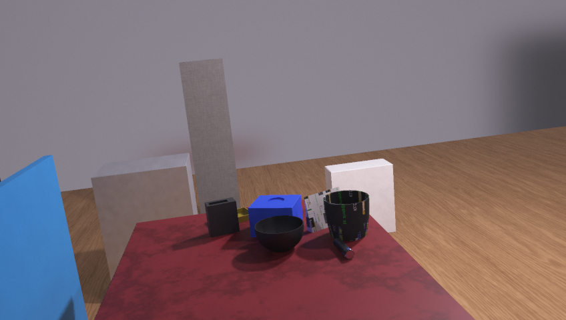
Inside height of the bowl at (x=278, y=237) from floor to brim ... 5 centimeters
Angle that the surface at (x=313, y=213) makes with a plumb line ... 15 degrees
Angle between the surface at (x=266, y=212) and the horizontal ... 90 degrees
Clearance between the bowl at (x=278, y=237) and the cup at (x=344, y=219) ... 5 centimeters
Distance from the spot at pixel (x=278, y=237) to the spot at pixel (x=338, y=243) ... 12 centimeters
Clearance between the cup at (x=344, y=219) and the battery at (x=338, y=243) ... 2 centimeters
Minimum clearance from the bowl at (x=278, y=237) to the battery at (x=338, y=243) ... 6 centimeters
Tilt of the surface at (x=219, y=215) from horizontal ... 90 degrees
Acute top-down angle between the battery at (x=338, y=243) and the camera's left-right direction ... 76 degrees
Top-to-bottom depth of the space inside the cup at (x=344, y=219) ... 7 centimeters
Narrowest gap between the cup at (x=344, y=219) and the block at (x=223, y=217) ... 20 centimeters
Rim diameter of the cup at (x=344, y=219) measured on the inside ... 9 centimeters
